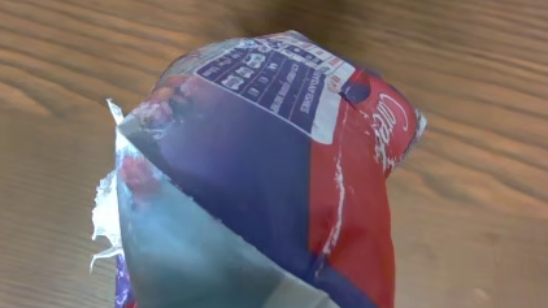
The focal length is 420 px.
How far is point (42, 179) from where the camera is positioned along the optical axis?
266 millimetres

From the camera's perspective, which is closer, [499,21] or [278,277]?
[278,277]

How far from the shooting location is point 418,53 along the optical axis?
0.262 metres

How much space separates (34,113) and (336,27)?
0.662ft

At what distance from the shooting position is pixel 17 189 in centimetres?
26.7

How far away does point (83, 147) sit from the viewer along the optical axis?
0.265 m

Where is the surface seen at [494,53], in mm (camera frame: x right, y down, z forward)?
(134, -61, 262)

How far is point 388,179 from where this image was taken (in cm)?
26.7

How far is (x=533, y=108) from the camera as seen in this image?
0.265 m

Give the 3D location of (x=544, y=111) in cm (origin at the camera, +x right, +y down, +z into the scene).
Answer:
(16.5, -2.6, 26.5)

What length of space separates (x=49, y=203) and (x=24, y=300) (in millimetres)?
68

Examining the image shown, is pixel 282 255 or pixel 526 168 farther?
pixel 526 168

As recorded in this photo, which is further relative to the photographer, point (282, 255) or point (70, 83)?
point (70, 83)

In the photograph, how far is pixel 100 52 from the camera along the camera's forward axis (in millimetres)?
260

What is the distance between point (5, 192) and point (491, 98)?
0.315 meters

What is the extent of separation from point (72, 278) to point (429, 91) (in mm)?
257

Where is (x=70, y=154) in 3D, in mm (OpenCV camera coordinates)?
(-132, 0, 265)

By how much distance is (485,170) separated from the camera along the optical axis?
0.268 meters

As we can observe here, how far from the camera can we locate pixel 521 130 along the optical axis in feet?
0.873

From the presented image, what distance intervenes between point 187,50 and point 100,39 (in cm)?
5.7

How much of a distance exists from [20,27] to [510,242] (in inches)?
13.35
